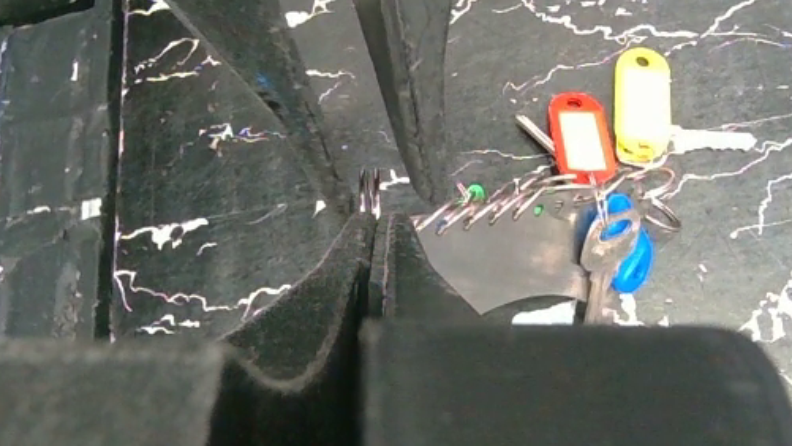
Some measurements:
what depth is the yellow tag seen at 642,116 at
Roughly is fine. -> The depth is 11 inches.
